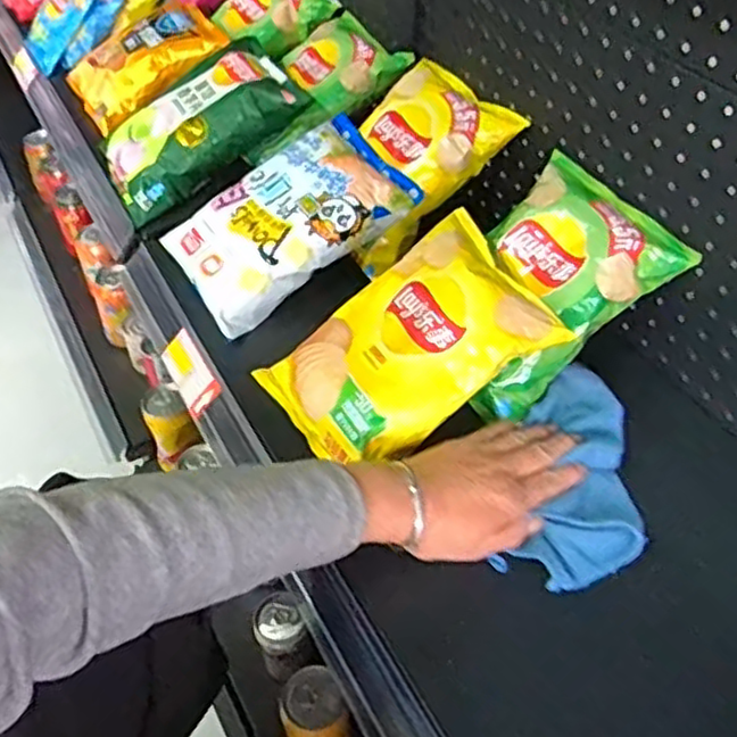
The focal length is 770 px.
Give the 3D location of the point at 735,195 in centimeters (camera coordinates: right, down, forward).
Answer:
(26.1, -12.4, 55.1)

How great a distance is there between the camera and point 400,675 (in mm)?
564

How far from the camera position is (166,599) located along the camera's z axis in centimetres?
42.3

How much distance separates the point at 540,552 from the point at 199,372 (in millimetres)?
339

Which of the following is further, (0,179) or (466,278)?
(0,179)

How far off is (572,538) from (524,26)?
0.435 meters

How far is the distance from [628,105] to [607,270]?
129 millimetres

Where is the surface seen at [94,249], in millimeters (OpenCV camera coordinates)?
(-401, -174, 1134)

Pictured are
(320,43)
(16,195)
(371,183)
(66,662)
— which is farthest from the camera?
(16,195)

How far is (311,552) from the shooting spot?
1.568 ft

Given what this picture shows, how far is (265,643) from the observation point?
77.0cm

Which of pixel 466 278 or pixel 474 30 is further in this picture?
pixel 474 30

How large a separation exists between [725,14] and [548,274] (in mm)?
219

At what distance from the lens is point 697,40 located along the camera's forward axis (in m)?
0.532

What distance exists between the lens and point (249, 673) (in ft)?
2.716

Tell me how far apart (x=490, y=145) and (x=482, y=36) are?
0.105 m

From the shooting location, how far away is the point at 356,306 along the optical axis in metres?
0.651

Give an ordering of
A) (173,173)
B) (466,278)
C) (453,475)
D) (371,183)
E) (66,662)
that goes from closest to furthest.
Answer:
(66,662)
(453,475)
(466,278)
(371,183)
(173,173)

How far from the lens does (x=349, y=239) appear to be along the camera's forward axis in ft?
2.357

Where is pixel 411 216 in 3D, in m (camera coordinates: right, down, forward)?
(0.041, -0.144, 0.735)

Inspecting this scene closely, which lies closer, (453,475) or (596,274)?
(453,475)

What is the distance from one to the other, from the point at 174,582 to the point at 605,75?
1.623 ft

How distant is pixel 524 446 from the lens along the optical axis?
23.17 inches
